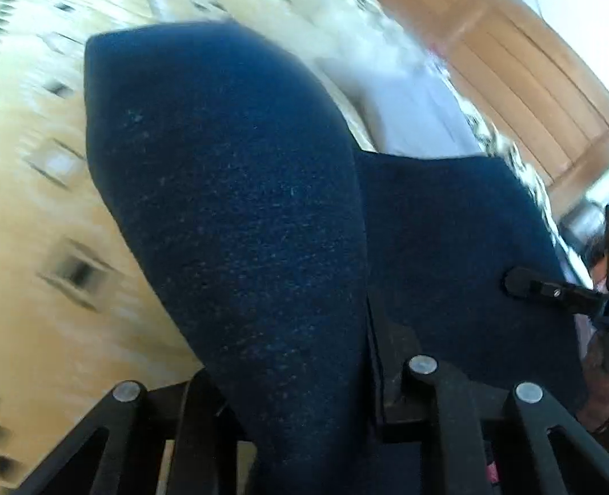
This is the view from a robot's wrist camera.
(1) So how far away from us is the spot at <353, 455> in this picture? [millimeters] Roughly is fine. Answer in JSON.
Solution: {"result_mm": 103}
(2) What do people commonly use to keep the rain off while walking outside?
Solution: An umbrella
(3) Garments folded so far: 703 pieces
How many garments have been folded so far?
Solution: 703 pieces
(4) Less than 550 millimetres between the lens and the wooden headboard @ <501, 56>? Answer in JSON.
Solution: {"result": false}
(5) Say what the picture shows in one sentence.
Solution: The picture shows black gripper fingers around a dark blue cloth over a yellowish patterned bed cover, with a wooden panel behind.
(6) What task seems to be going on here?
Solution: Grippers seem to be handling or folding a piece of dark blue cloth on a bed.
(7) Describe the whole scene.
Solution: A dark navy piece of fabric is held up close to the camera by black gripper fingers, with part of another gripper at the right edge. Beneath it is a yellowish patterned cover that looks like bedding, and a wooden panel stands in the upper right. The background is somewhat blurry.
